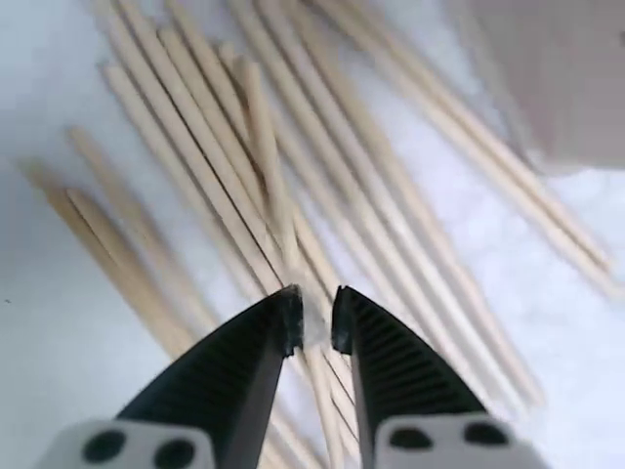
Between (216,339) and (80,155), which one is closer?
(216,339)

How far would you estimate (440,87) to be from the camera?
0.574 feet

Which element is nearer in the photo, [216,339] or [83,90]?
[216,339]

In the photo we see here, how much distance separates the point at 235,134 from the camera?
0.567 feet

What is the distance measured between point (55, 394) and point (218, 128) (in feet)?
0.425

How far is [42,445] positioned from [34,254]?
0.084 meters

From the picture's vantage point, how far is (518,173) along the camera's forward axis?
0.604 ft

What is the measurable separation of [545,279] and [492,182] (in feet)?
0.167

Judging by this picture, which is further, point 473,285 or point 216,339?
point 473,285

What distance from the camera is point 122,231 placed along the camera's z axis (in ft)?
0.577

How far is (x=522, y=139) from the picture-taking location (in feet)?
0.613

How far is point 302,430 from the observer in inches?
7.89

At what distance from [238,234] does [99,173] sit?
5.8cm

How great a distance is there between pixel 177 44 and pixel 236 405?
5.30 inches

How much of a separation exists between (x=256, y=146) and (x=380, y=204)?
56mm

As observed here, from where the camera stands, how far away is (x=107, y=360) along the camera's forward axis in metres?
0.184

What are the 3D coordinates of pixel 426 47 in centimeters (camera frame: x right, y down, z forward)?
(4.1, -7.4, 17.5)

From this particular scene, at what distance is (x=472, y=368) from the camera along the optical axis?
201 mm

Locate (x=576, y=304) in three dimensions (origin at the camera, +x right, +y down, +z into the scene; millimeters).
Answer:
(115, 31, 200)

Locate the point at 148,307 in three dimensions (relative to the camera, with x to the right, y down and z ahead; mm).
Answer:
(-71, 30, 181)

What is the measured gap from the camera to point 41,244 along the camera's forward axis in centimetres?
17.3
